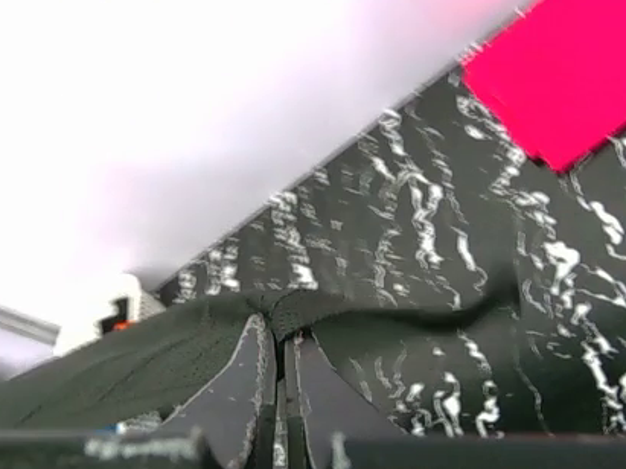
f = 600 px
**How far back from the lens is the spot at (26, 121), in millimetres? Tell me briefly.**
791 millimeters or so.

**I want to know how far the spot at (344, 92) is from the camera. Give it in millimetres. Tell me briefly.**
Depth: 853 millimeters.

**How far does the camera sit from the spot at (118, 322), in millimetres? Tell me briefly.**
Estimated at 960 millimeters.

